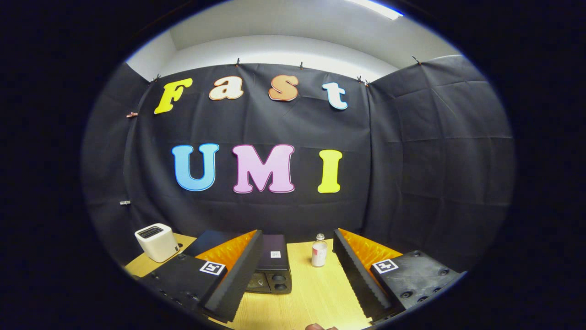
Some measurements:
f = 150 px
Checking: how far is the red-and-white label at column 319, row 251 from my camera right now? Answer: 496 mm
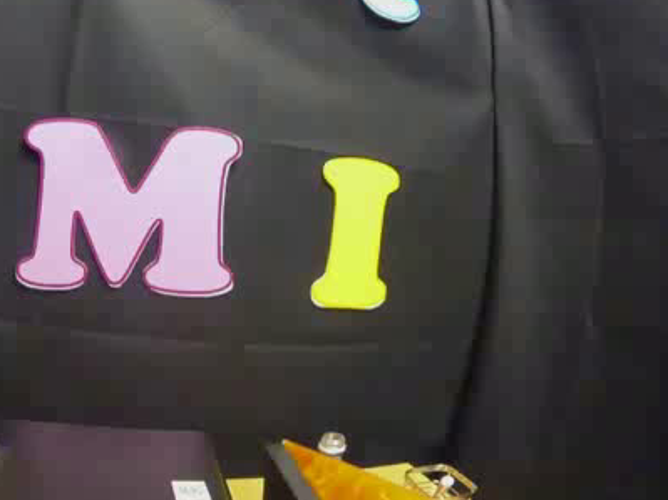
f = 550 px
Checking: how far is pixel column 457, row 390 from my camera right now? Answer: 1179 mm
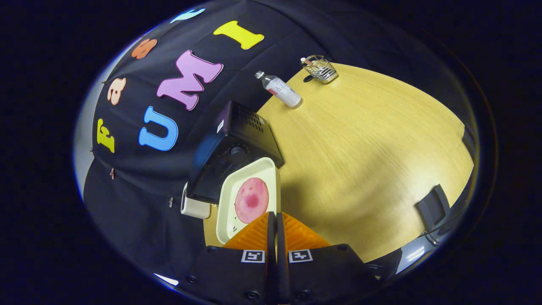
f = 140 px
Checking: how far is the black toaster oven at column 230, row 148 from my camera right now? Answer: 301 mm
